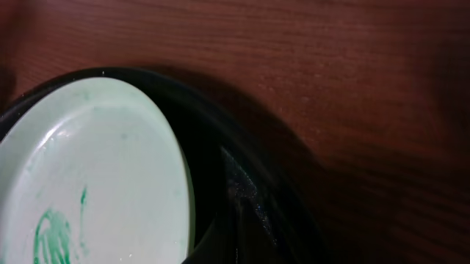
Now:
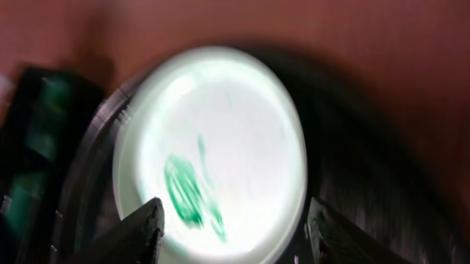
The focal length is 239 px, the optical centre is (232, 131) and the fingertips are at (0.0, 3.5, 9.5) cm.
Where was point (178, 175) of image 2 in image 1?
[50, 237]
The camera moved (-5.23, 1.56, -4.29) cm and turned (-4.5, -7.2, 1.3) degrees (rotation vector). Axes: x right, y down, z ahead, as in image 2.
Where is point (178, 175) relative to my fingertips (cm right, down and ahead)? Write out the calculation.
Match in image 1: (50, 237)
Lens distortion: small
With the camera's turn undone = (50, 237) rotated by (4.5, 7.2, -1.3) degrees = (100, 211)
Disparity in x = 100 - 178 = -78 px
Pixels from centre = 100 - 232 = -132 px
Depth = (focal length * move right - pixels from centre * move ahead) / disparity = (239 * (-5.23) - (-132) * (-4.29)) / (-78) = (-1249.97 - 566.28) / (-78) = -1816.25 / (-78) = 23.3 cm
Right of the camera = (x - centre x) * depth / focal length = (178 - 232) * 23.3 / 239 = -5.3 cm
Down from the camera = (y - centre y) * depth / focal length = (175 - 131) * 23.3 / 239 = 4.3 cm
Offset = (right, down, depth) - fingertips = (-5.3, 4.3, 23.3) - (0.0, 3.5, 9.5) = (-5.3, 0.8, 13.8) cm
Would closing now pinch that exact spot? no
